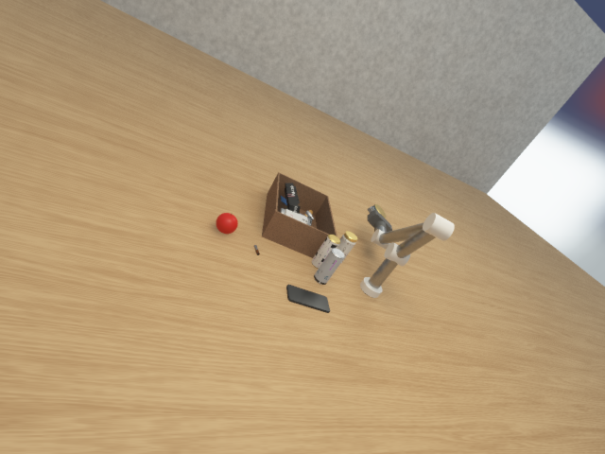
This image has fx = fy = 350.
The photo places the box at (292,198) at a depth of 145 cm.
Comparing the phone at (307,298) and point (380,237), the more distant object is point (380,237).
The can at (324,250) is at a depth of 128 cm.
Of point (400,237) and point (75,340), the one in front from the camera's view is point (75,340).
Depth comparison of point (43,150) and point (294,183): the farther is point (294,183).
